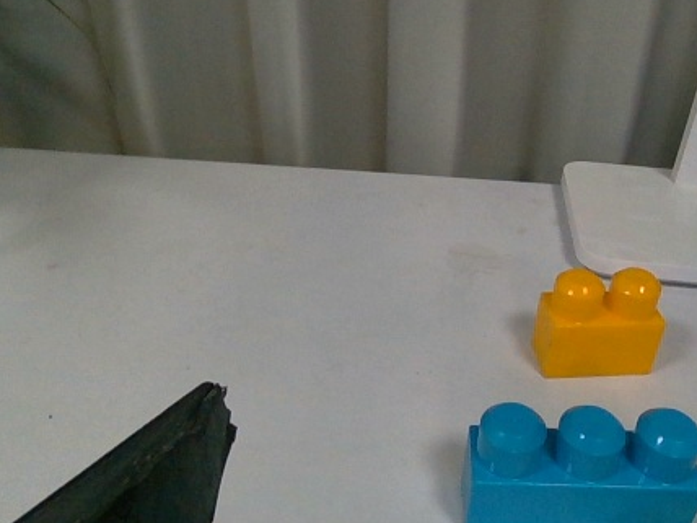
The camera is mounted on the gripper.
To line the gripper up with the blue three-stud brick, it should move 5.3 cm to the right and 13.0 cm down.
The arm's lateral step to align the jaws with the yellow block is 8.0 cm to the right.
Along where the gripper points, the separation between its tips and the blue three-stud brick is 10.8 cm.
